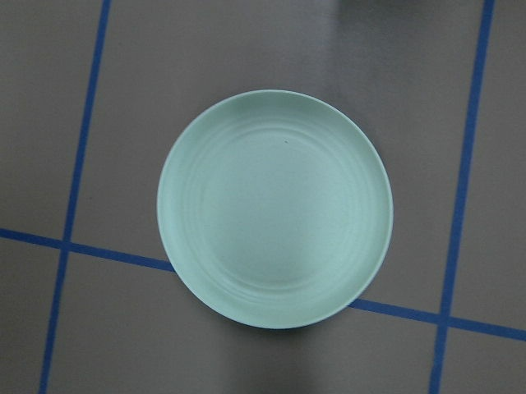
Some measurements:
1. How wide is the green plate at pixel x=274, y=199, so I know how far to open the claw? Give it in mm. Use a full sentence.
Edge to edge, the green plate at pixel x=274, y=199 spans 230 millimetres.
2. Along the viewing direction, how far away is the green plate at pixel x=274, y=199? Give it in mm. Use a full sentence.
The distance between the camera and the green plate at pixel x=274, y=199 comes out to 394 millimetres.
